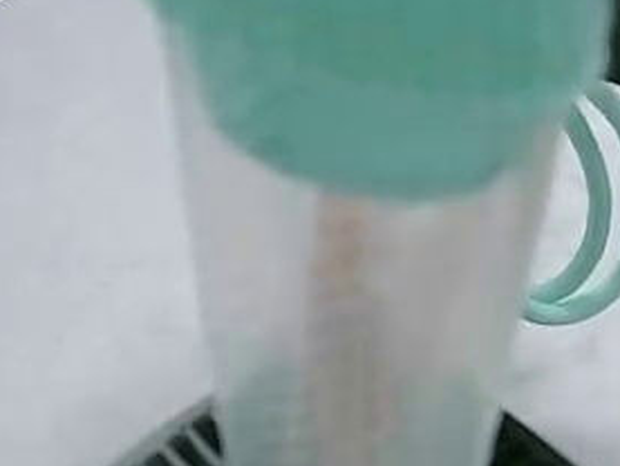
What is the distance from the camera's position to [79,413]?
27.2cm

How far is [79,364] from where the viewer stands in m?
0.281

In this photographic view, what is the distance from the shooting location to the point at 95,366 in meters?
0.279

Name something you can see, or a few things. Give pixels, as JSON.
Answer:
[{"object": "pouch", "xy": [361, 75]}]

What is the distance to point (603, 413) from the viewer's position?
235 mm

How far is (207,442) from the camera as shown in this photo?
11.4 cm

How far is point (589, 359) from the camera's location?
9.56 inches
